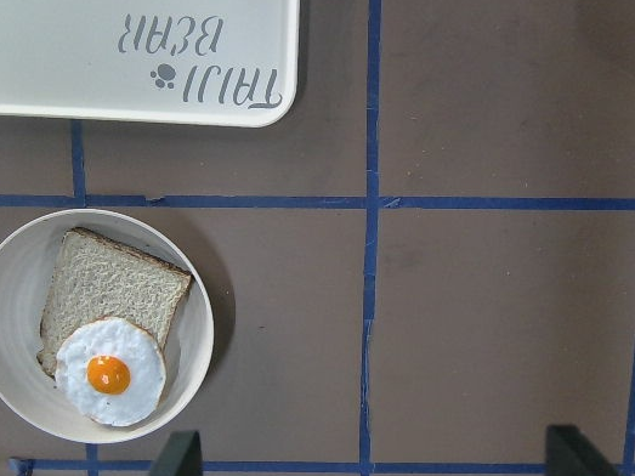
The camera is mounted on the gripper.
**Question:** What is the forward (approach-axis) distance from the jaw tips to the bread located at [102, 276] (millimeters)?
**Answer:** 301

**Question:** Which way should I jog the tool to line it up with the bread located at [102, 276], left or right?
**Answer:** left

